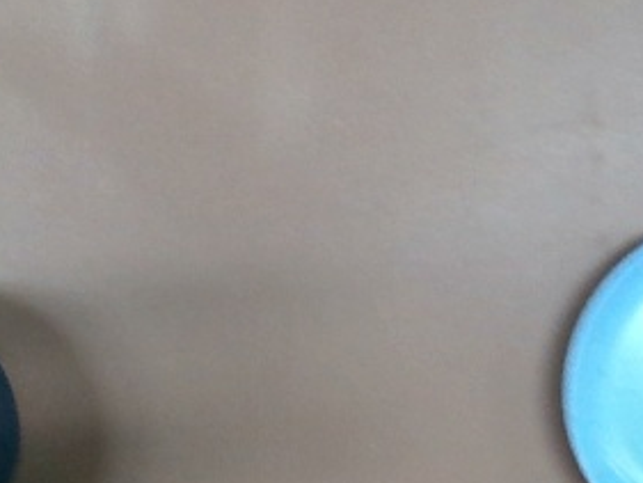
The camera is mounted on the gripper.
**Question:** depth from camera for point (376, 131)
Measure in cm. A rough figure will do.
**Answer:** 51 centimeters

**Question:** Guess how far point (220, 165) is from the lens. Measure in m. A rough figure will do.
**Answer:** 0.52 meters

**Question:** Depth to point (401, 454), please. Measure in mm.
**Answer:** 511 millimeters

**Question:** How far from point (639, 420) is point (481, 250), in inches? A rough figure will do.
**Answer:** 5 inches

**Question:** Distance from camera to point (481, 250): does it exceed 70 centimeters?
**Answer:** no

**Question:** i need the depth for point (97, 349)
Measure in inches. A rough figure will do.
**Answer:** 21 inches

